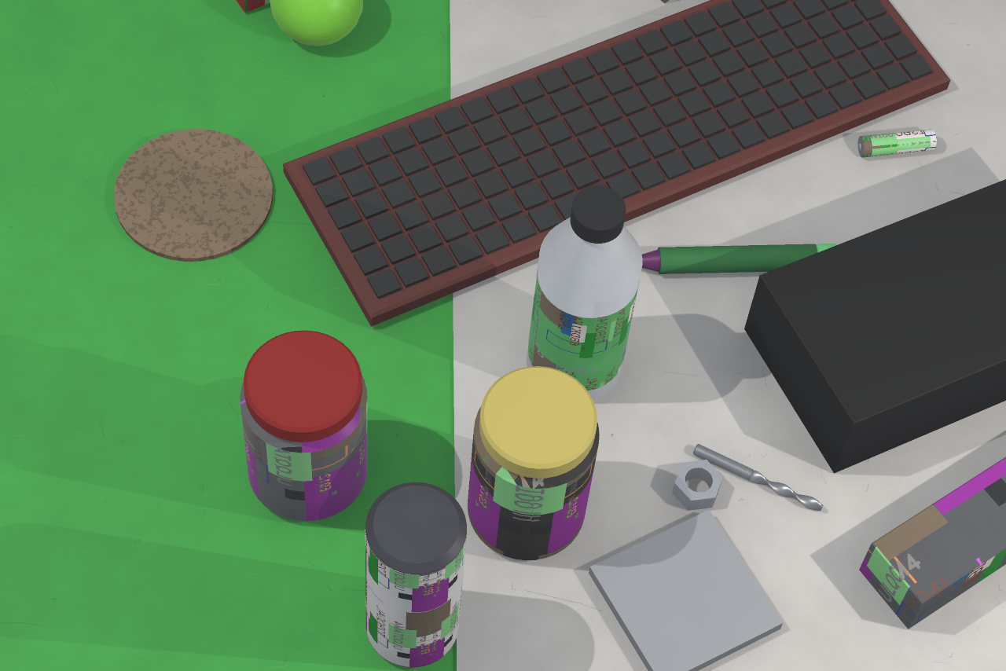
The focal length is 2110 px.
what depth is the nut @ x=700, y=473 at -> 1.27 m
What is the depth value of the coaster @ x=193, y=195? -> 1.36 m
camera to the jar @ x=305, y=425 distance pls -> 1.15 m
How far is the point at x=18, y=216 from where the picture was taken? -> 1.35 m
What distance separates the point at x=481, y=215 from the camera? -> 1.34 m
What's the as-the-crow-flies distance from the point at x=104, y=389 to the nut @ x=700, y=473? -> 0.36 m
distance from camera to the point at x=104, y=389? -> 1.28 m
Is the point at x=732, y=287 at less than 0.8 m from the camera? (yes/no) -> no
